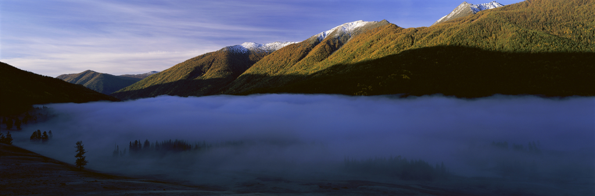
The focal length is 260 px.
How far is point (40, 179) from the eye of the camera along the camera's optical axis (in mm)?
68375

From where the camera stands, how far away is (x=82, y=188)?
57469 mm

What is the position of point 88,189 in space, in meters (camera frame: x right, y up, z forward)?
(-46.11, -20.21, 58.09)

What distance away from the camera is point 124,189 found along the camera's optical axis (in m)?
65.4

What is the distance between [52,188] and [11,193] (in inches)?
291

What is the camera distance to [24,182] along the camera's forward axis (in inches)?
2391

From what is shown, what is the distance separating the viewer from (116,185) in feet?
224

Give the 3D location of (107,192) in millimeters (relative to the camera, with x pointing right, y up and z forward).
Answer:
(-41427, -20555, 57625)

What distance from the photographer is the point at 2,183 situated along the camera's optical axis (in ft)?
190

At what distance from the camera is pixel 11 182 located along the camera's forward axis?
6012cm

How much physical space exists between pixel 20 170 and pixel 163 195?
59.9m

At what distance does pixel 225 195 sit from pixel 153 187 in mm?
20245

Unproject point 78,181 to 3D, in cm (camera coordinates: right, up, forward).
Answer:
(-5642, -2152, 6788)

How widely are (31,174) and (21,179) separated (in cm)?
1241

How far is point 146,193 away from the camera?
58500 millimetres

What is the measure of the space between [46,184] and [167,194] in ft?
97.8

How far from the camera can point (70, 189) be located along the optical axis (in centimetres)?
5628
